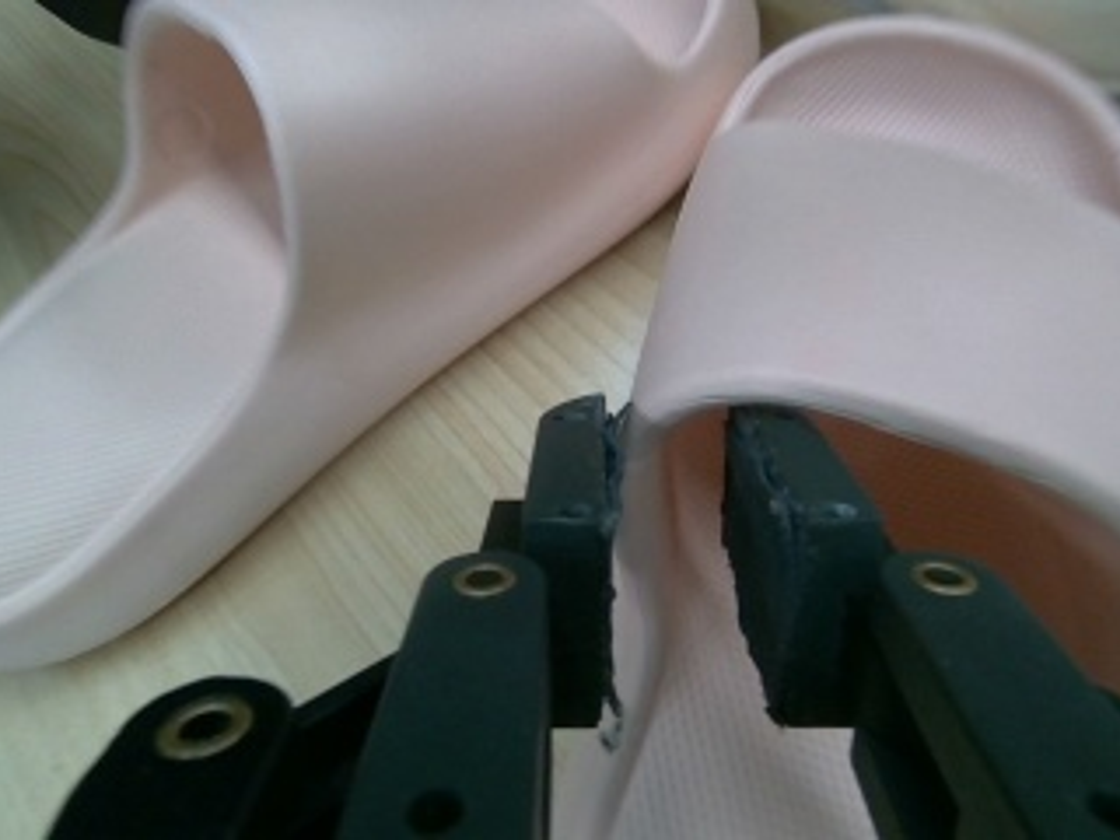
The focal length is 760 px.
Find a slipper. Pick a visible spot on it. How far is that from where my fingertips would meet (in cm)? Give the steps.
Where the fingertips would meet: pixel (667, 463), depth ~ 11.2 cm
Slipper: pixel (400, 155), depth ~ 14.8 cm
Ahead = object depth - fingertip depth = 14.8 - 11.2 = 3.6 cm
Right of the fingertips ~ -4.9 cm
Down from the fingertips ~ -5.8 cm
Total distance = sqrt(ahead**2 + right**2 + down**2) = sqrt(3.6**2 + (-4.9)**2 + (-5.8)**2) = 8.4 cm
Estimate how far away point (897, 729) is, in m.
0.07
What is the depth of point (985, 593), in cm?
6.9
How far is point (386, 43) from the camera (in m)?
0.14
